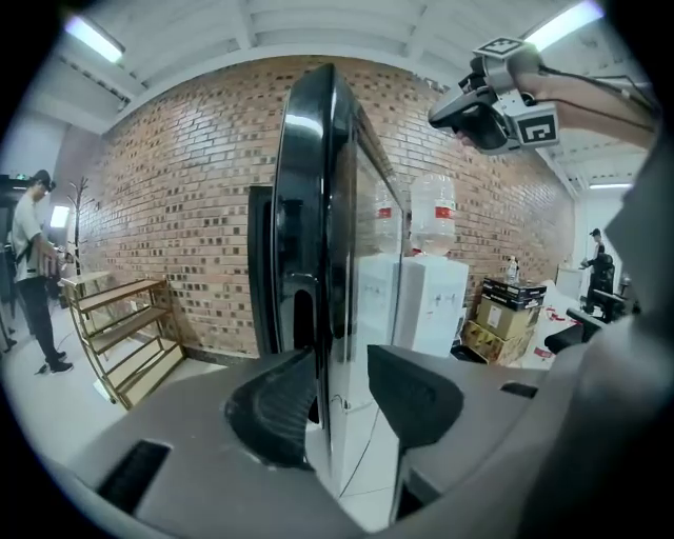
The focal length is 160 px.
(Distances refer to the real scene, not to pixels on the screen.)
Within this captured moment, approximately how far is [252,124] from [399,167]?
101.1 centimetres

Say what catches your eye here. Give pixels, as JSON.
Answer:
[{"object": "door", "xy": [326, 212]}]

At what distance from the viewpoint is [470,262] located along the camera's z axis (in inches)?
42.95

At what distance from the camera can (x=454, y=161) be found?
95.3 cm

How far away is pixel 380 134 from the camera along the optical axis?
0.871m

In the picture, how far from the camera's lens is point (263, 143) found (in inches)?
31.46

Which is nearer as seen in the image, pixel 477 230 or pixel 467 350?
pixel 467 350

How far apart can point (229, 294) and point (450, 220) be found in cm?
137.9

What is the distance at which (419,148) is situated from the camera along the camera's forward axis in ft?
2.993

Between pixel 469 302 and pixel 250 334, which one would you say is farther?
pixel 469 302

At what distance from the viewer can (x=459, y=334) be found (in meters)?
1.173

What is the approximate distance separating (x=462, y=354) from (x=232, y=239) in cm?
172.8

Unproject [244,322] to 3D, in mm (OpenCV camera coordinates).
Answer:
(-642, 403, 947)

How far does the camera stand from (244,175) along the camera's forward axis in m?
0.817

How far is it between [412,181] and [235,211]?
1138 mm

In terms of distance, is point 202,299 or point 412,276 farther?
point 202,299

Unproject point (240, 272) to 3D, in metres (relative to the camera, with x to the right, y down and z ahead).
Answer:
(-0.619, 0.058, 0.900)

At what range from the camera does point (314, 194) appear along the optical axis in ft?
0.260
